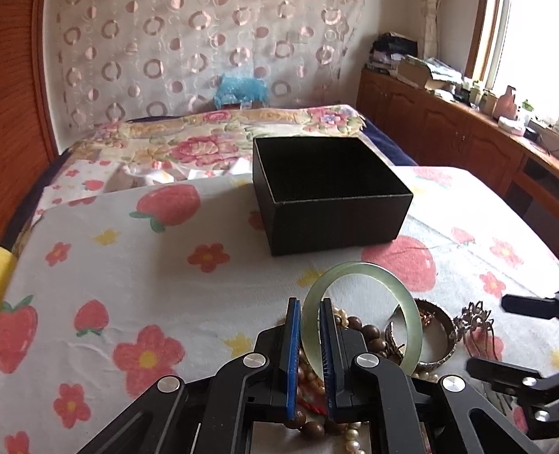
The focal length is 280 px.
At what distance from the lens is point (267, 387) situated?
7.0 cm

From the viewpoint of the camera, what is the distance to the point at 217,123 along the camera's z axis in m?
1.217

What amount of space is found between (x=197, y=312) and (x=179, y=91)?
1.986m

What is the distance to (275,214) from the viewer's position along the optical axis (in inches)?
8.15

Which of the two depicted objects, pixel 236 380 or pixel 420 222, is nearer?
pixel 236 380

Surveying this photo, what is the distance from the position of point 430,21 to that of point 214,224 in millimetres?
2226

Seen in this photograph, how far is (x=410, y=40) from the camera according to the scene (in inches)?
64.07

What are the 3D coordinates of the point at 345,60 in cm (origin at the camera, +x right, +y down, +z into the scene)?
(48.1, -132.4, 187.2)

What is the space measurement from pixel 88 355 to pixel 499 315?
13.77 inches

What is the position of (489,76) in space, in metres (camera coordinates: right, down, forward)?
(1.461, -1.126, 1.351)

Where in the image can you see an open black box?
[333, 220]

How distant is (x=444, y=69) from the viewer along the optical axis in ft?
4.391

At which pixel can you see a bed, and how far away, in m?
(202, 143), 1.075 m

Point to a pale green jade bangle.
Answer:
(406,298)

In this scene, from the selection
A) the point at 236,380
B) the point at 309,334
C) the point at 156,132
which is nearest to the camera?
the point at 236,380

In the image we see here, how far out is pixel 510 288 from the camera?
0.698ft

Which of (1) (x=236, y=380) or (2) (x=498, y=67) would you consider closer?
(1) (x=236, y=380)

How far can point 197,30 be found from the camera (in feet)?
4.921

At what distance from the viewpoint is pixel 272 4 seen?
4.909 feet

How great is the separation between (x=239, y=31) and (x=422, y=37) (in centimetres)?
134.9
